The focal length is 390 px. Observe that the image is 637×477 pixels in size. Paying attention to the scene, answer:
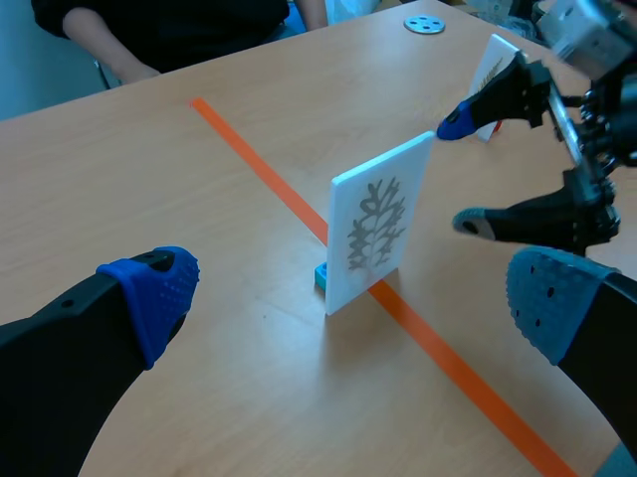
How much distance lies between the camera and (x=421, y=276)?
38.0 cm

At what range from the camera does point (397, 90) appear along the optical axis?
59.5cm

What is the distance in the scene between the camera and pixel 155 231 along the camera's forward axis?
40.4 centimetres

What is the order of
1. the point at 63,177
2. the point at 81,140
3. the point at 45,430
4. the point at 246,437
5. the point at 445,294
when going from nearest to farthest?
the point at 45,430, the point at 246,437, the point at 445,294, the point at 63,177, the point at 81,140

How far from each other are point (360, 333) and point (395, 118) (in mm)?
337

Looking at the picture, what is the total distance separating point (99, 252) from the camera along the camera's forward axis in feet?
1.260

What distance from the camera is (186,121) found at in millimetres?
526

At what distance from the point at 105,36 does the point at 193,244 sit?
64.0 cm

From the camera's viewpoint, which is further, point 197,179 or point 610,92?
point 197,179

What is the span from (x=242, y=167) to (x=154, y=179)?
0.102 metres

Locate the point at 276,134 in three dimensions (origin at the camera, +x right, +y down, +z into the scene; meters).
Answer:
(-0.060, -0.147, 0.515)

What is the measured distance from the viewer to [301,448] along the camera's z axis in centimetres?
28.1

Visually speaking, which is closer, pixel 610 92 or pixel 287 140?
pixel 610 92

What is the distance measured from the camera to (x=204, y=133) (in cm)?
51.0

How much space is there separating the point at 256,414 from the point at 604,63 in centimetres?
30.9

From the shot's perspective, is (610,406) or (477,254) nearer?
(610,406)

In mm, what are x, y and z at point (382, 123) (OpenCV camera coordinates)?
(84, -170, 540)

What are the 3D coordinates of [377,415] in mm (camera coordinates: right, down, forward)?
(42, 130, 297)

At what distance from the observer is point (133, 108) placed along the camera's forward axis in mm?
539

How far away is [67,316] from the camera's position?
0.234 ft

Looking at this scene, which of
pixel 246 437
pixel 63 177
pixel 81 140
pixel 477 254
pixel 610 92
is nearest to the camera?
pixel 610 92

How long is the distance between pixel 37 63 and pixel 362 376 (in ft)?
3.271

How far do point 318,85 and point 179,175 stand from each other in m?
0.268
